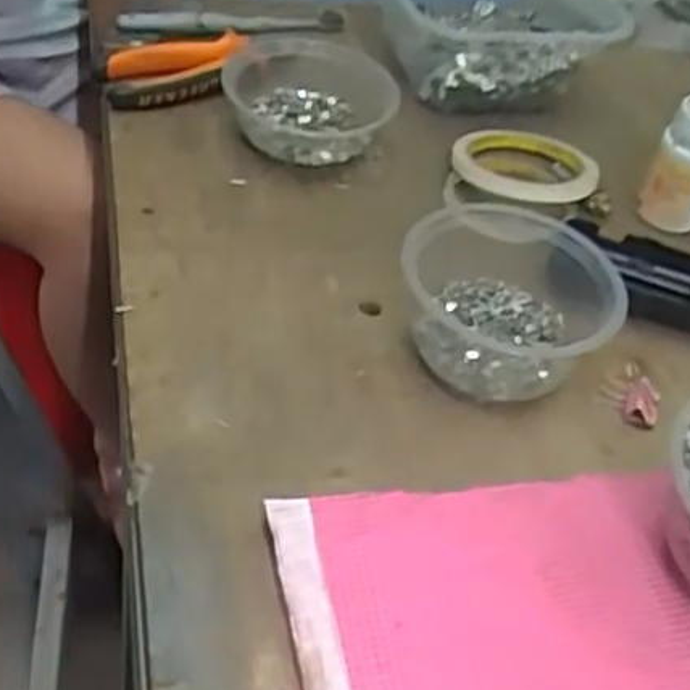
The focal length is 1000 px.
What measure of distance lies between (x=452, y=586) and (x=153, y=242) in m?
0.26

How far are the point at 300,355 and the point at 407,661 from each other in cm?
18.4

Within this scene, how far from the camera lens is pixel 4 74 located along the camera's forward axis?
931mm

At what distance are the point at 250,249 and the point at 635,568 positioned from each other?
28.0 centimetres

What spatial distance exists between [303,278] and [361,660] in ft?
0.79

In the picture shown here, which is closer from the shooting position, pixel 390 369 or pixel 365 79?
pixel 390 369

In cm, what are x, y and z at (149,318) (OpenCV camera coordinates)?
(-10.7, -1.5, 54.6)

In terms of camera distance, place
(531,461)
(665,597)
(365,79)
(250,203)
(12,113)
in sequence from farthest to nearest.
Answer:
(12,113) → (365,79) → (250,203) → (531,461) → (665,597)

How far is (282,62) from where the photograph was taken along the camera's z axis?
0.68 metres

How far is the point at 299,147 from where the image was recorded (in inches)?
24.84

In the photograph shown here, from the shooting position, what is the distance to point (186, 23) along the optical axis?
0.73 meters

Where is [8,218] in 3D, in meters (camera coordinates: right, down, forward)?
(-0.291, -0.109, 0.854)

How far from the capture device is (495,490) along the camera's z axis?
48.1cm

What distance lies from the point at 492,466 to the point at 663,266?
20.6 cm

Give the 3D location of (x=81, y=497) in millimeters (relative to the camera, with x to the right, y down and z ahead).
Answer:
(-321, 185, 1221)

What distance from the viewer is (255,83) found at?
2.201ft

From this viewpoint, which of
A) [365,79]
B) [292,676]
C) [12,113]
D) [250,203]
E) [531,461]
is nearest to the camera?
[292,676]

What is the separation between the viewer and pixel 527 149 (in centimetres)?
69.3

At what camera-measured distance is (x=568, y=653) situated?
425 millimetres

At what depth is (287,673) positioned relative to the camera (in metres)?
0.41

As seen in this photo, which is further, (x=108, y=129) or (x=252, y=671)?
(x=108, y=129)

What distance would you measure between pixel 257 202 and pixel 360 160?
82mm

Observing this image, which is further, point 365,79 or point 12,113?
point 12,113
